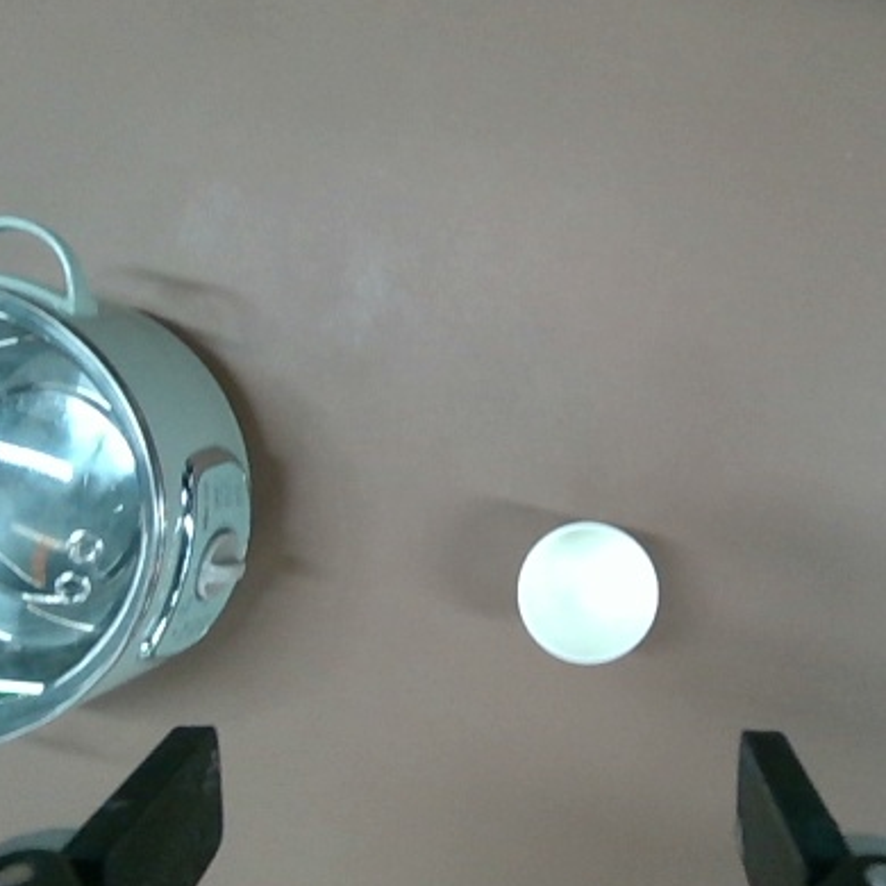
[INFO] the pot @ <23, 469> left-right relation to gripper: left
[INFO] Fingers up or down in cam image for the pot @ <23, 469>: up
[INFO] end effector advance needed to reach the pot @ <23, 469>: 345 millimetres
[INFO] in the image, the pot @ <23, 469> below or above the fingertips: above
